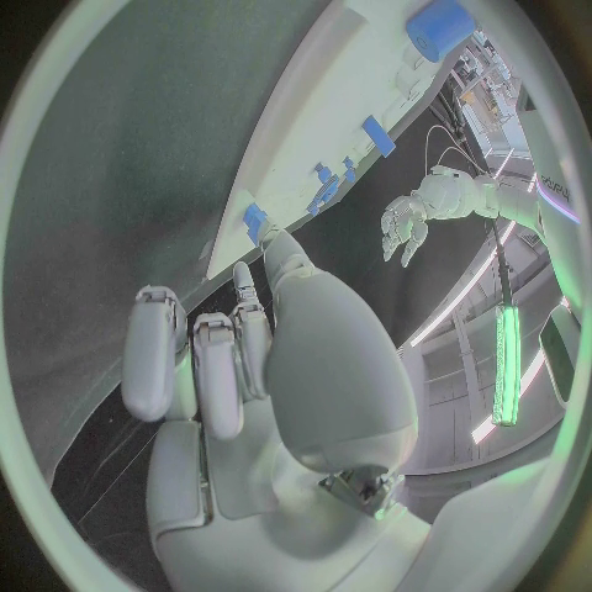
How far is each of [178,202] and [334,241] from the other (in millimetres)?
1041

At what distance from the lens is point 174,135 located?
0.042 m

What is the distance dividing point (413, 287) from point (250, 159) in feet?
4.280

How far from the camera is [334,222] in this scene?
3.219 ft

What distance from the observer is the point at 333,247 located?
1.035 metres

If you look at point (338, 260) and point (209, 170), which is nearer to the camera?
point (209, 170)

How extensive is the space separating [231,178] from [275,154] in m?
0.031

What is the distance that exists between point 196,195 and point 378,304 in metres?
1.231

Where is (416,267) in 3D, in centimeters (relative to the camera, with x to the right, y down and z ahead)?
(88.0, -16.2, 95.9)

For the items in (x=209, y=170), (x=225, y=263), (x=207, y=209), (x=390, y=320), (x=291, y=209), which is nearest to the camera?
(x=209, y=170)

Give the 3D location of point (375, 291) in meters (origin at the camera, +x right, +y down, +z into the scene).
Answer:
(0.597, -0.024, 1.073)

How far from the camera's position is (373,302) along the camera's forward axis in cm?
109.9

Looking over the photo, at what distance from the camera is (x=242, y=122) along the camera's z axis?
0.063m

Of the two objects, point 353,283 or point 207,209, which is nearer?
point 207,209

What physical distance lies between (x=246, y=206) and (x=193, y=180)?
5.8 centimetres

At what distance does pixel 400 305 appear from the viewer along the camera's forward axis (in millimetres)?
1070

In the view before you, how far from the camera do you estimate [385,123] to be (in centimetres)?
20.3

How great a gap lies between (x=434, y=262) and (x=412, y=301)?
0.948ft

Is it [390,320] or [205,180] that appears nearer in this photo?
[205,180]

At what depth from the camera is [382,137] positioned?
0.386ft

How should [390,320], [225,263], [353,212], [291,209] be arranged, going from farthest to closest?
1. [390,320]
2. [353,212]
3. [291,209]
4. [225,263]

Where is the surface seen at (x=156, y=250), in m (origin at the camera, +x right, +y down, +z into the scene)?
(-0.082, -0.022, 0.081)

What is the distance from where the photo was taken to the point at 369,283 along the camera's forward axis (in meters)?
1.064
